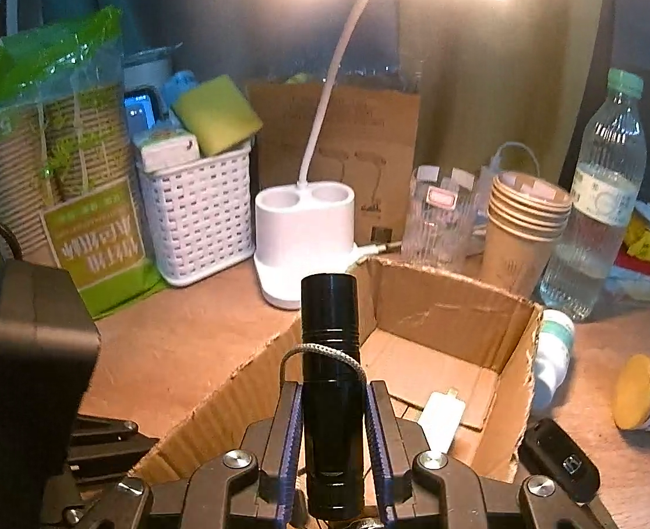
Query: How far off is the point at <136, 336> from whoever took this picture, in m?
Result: 0.266
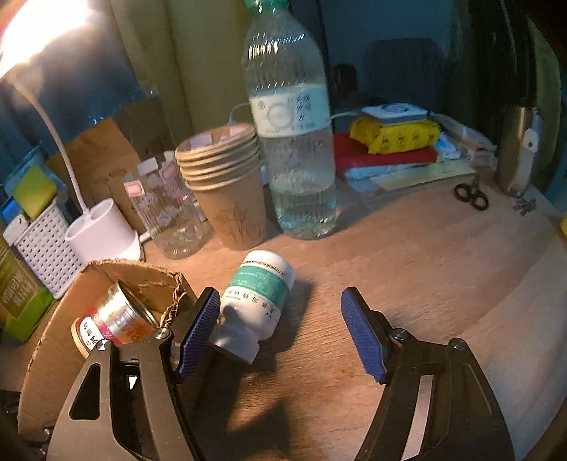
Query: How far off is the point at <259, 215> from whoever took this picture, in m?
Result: 0.208
